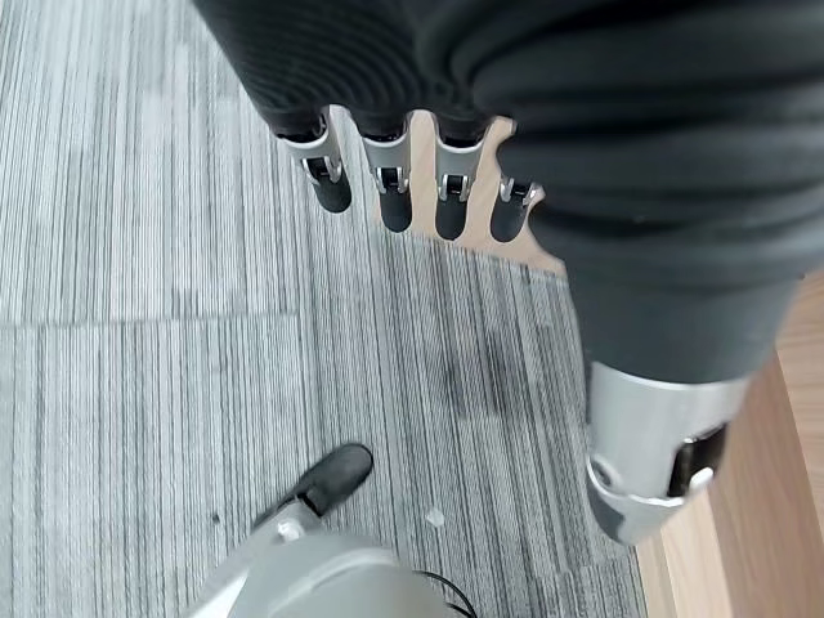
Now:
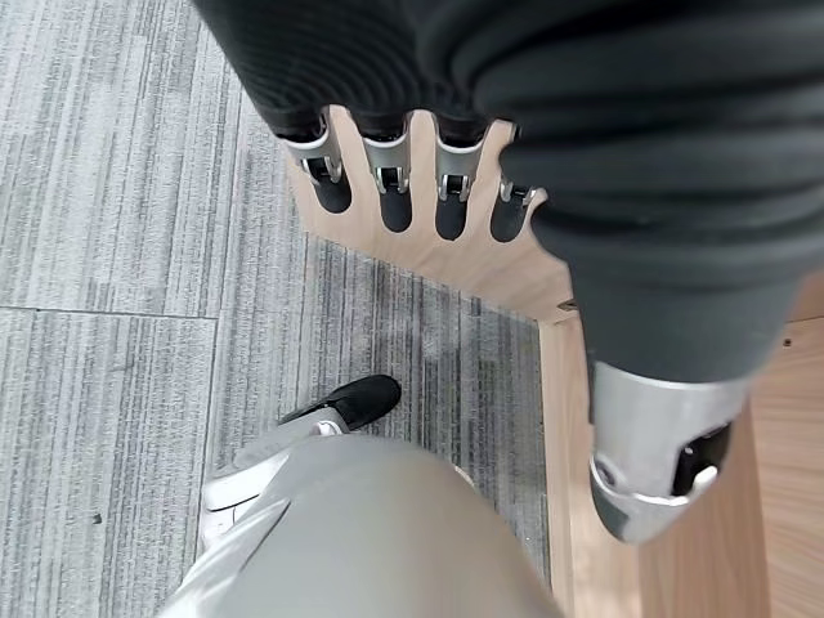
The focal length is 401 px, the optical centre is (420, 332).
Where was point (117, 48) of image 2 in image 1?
[161, 57]
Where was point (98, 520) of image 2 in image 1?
[216, 520]
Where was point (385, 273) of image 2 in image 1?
[441, 254]
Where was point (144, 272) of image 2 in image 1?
[223, 274]
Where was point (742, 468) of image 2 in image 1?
[779, 392]
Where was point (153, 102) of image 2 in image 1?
[205, 108]
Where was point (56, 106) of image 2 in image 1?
[109, 117]
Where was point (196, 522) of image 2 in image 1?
hidden
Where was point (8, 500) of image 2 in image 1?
[122, 513]
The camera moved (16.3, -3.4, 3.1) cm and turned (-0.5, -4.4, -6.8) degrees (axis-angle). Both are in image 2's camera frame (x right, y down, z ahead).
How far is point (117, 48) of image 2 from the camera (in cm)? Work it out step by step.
Match in image 1: (161, 57)
Lens distortion: small
Corrected for the turn = (161, 57) rotated by (0.5, 4.4, 6.8) degrees = (234, 37)
Shift in x = 234 − 117 = 117 px
Pixels from centre = 234 − 420 = -186 px
Depth = (focal length × move right − pixels from centre × move ahead) ÷ shift = (401 × 16.3 − (-186) × 3.1) ÷ 117 = (6536.3 − (-576.6)) ÷ 117 = 7112.9 ÷ 117 = 60.8 cm
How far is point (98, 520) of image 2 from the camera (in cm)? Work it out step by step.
Match in image 1: (216, 520)
Lens distortion: small
Corrected for the turn = (216, 520) rotated by (0.5, 4.4, 6.8) degrees = (235, 486)
Shift in x = 235 − 98 = 137 px
Pixels from centre = 235 − 420 = -185 px
Depth = (focal length × move right − pixels from centre × move ahead) ÷ shift = (401 × 16.3 − (-185) × 3.1) ÷ 137 = (6536.3 − (-573.5)) ÷ 137 = 7109.8 ÷ 137 = 51.9 cm
